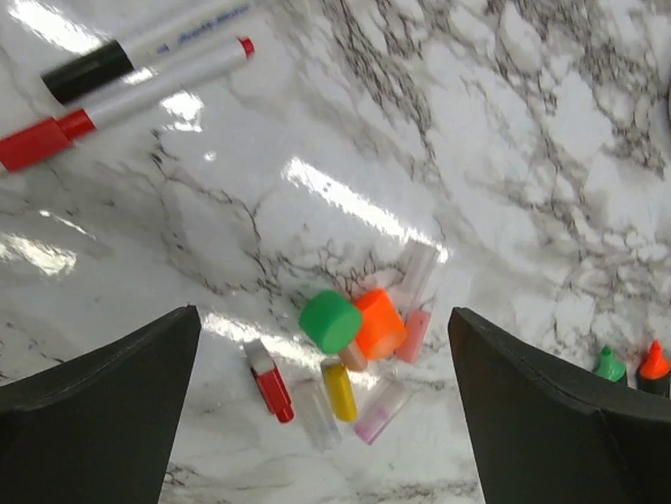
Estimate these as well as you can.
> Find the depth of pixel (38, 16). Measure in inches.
6.5in
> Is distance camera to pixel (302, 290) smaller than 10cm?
no
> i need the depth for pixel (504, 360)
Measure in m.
0.100m
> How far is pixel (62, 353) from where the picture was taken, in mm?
192mm
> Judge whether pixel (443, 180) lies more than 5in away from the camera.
yes
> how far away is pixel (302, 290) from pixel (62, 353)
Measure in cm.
11.0cm
